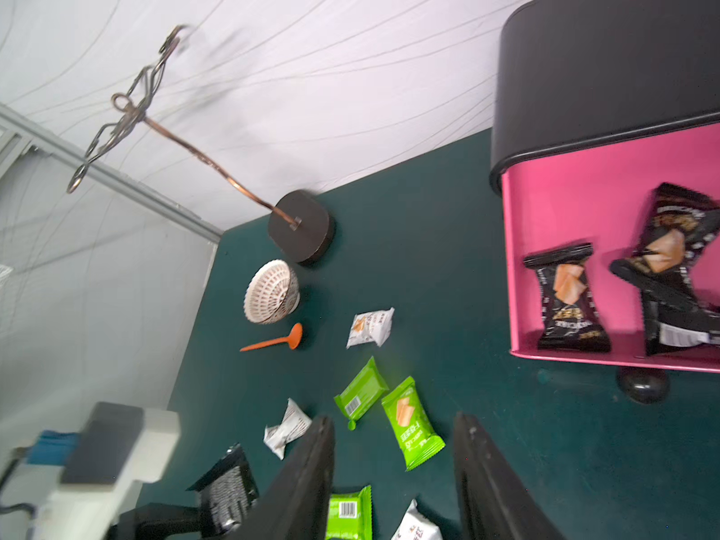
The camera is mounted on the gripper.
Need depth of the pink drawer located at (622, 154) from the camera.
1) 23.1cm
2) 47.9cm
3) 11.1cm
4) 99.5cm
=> 1) 23.1cm
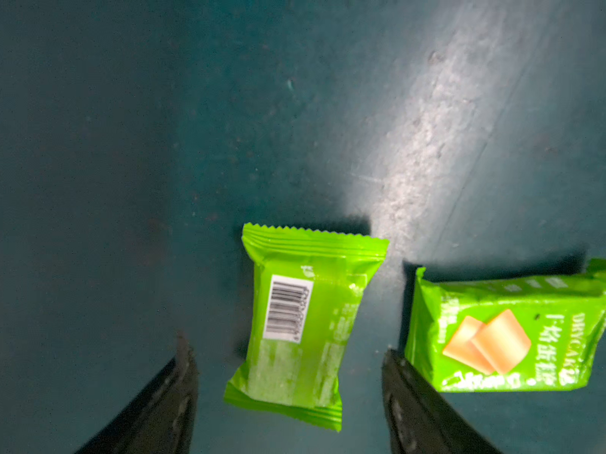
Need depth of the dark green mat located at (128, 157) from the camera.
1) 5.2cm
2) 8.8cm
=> 2) 8.8cm
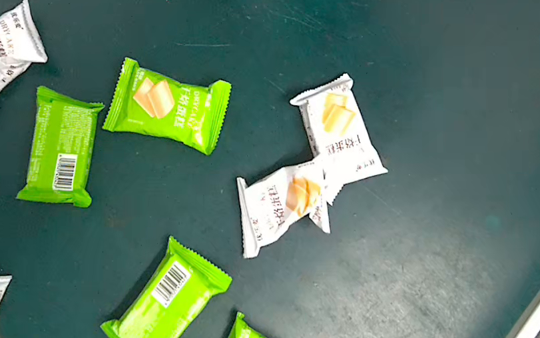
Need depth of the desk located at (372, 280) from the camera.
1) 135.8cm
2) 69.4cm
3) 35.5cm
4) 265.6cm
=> 3) 35.5cm
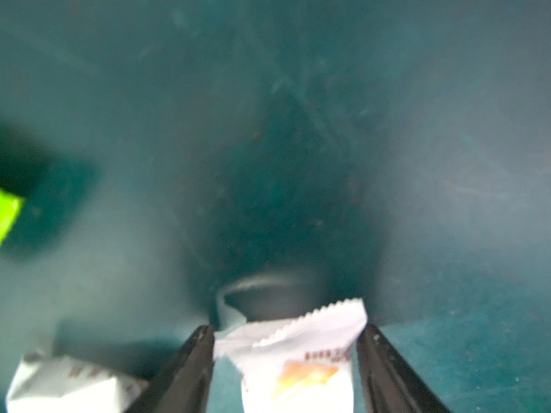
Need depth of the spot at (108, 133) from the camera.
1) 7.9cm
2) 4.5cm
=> 1) 7.9cm
